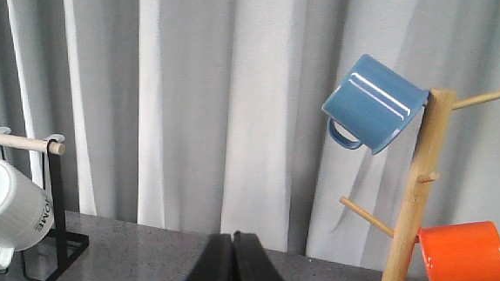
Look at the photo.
Can you tell whether the cup @ (374, 103) is broader than 0.04 m? (yes/no) Yes.
What's the distance to the cup @ (374, 103) from the camera position? 0.372 m.
